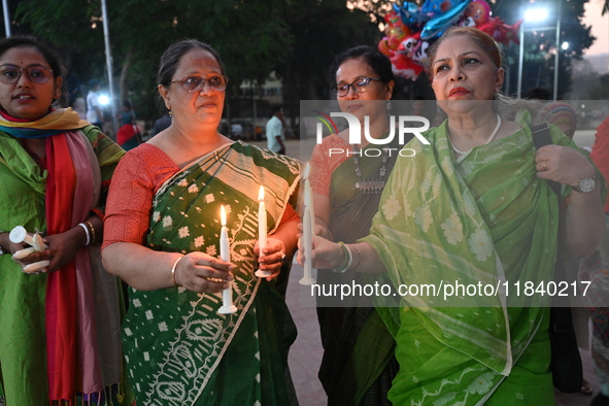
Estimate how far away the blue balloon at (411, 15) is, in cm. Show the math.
Endpoints: (402, 3), (421, 26)
Physical span: about 31.2 cm
Span in the image = sqrt((421 - 402)^2 + (26 - 3)^2) = 30 px
Focal length: about 520 px
Distance from the camera = focal length * physical span / span in the image = 520 * 31.2 / 30 = 540.8 cm
